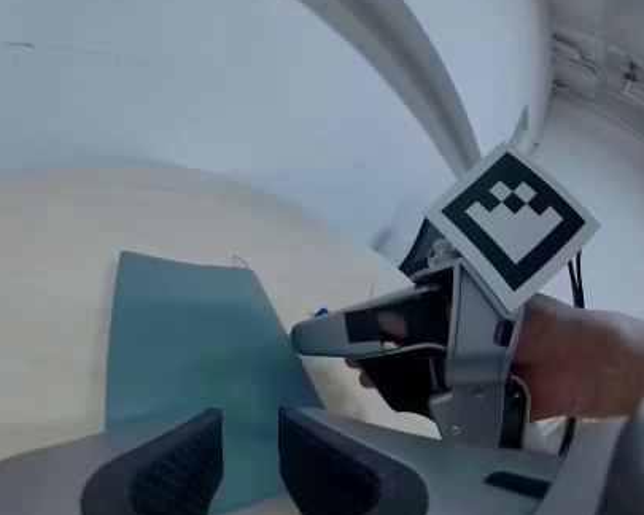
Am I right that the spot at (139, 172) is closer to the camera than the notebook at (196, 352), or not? No.
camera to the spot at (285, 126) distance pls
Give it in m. About 0.759 m.
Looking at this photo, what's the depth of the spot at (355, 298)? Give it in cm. About 40.1 cm.
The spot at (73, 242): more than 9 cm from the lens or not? Yes.
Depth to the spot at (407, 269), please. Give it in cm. About 134.3 cm.
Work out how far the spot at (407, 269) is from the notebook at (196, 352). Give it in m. About 1.317 m.
